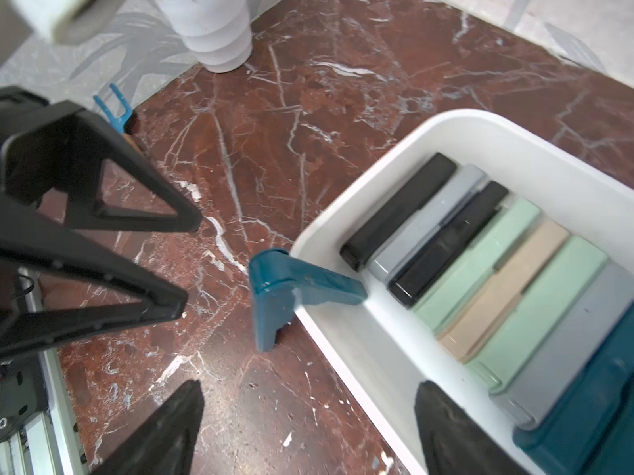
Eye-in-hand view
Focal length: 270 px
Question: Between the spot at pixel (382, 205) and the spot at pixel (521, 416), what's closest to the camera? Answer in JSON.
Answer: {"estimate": "spot at pixel (521, 416)"}

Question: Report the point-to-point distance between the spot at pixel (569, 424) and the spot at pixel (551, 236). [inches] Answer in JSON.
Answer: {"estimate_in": 5.3}

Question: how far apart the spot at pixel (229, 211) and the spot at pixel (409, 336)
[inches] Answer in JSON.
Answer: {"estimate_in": 9.8}

